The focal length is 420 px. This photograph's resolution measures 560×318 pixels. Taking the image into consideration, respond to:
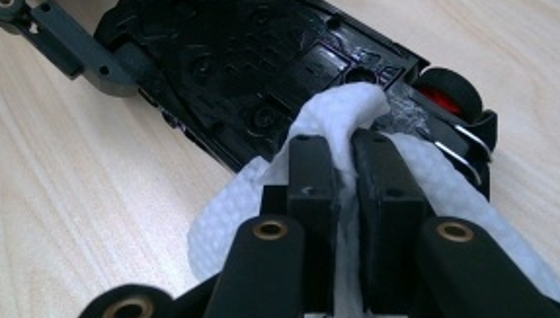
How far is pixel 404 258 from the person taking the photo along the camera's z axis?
0.074 meters

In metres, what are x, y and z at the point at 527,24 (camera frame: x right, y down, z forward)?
(0.102, -0.055, 0.167)

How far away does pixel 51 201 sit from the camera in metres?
0.166

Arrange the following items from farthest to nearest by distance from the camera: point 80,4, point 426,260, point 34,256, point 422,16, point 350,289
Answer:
point 80,4
point 422,16
point 34,256
point 350,289
point 426,260

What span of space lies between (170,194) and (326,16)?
86 mm

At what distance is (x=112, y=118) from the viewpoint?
0.592 ft

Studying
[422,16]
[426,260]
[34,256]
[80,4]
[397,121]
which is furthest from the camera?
[80,4]

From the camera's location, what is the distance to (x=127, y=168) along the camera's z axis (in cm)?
16.8

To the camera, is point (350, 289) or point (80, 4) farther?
point (80, 4)

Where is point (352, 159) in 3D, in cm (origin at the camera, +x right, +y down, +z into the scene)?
(1.6, 0.0, 9.5)

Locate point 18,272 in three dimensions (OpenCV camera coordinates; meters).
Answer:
(-0.093, 0.040, 0.155)

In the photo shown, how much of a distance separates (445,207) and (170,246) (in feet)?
0.316

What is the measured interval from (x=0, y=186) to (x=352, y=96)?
0.151m

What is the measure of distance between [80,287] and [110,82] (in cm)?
7.0

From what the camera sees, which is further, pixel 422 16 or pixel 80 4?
pixel 80 4

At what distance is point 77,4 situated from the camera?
220 mm

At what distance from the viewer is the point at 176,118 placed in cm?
14.8

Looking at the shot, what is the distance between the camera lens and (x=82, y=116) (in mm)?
183

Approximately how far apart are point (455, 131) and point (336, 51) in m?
0.051

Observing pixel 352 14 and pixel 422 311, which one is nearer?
pixel 422 311

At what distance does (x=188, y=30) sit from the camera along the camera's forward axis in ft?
0.496

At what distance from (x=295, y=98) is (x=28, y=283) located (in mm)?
113

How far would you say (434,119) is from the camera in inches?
4.34
